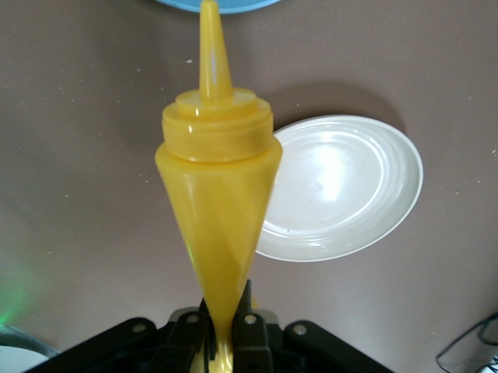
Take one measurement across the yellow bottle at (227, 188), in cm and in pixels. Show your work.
True span ≈ 4.1 cm
Edge pixels: (160, 173), (268, 198)
Span in pixels = √((268 − 160)² + (198 − 173)²) = 111 px
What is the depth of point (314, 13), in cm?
21.5
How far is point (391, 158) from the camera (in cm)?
29.0
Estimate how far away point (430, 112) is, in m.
0.273
